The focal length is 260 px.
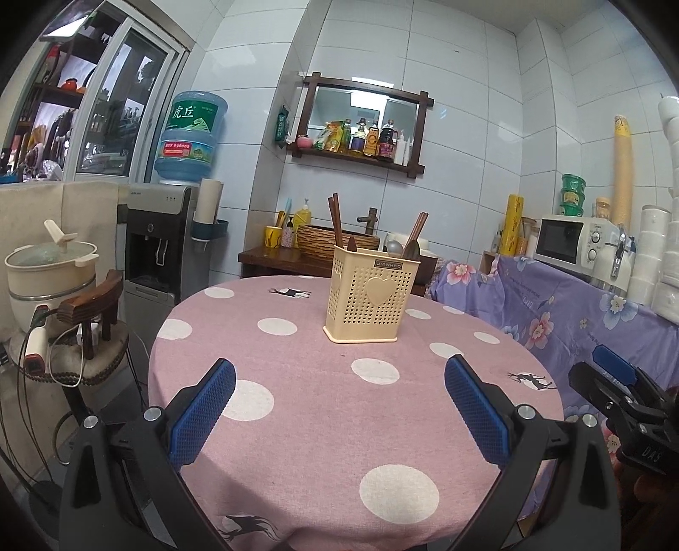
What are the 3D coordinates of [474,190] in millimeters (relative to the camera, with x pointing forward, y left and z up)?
(1365, -820, 577)

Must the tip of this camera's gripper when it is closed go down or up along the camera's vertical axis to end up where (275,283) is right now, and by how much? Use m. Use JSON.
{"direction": "up", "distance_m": 0.038}

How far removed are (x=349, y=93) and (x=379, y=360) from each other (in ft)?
5.022

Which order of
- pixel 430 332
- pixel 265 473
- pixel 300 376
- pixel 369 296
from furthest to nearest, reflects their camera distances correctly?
pixel 430 332 > pixel 369 296 > pixel 300 376 > pixel 265 473

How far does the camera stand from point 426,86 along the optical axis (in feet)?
3.965

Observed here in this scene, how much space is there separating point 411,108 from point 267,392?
64.11 inches

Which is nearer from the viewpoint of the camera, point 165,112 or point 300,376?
point 300,376

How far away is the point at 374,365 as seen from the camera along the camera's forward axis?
0.381 metres

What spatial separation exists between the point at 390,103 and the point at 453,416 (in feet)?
5.257

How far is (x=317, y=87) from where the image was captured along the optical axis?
123.4 cm

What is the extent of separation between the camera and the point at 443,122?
4.163 ft

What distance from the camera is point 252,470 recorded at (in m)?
0.167

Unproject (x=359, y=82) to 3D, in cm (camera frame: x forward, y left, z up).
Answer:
(118.2, -11.0, 117.7)

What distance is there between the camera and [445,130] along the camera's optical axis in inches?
50.50

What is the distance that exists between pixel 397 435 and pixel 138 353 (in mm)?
1230

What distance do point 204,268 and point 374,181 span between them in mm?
1012

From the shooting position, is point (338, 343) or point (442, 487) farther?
point (338, 343)

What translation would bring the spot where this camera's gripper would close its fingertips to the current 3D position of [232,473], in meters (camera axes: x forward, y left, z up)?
(0.026, 0.088, -0.119)

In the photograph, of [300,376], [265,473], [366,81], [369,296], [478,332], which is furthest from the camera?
[366,81]

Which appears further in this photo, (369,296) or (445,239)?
(445,239)

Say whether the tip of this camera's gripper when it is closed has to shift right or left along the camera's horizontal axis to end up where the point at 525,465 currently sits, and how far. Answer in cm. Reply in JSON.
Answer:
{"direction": "right", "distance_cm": 4.8}

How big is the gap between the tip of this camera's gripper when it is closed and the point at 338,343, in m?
0.308

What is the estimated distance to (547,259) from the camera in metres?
0.954

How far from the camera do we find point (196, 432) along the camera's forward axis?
6.8cm

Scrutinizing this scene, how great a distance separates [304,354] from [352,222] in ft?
3.842

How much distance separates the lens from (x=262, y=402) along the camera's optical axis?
256 mm

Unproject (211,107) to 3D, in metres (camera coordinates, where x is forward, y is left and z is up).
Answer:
(0.766, 0.514, 0.707)
